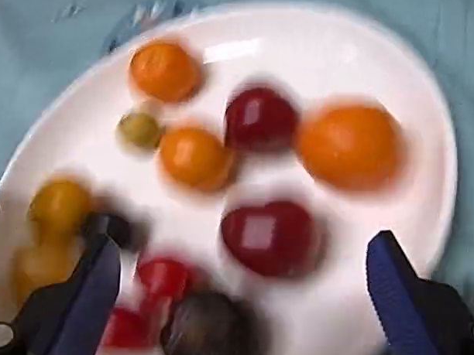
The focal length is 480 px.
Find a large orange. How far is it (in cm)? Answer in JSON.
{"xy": [350, 145], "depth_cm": 19.4}
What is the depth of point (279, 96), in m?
0.23
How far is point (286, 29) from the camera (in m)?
0.29
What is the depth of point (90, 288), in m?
0.10
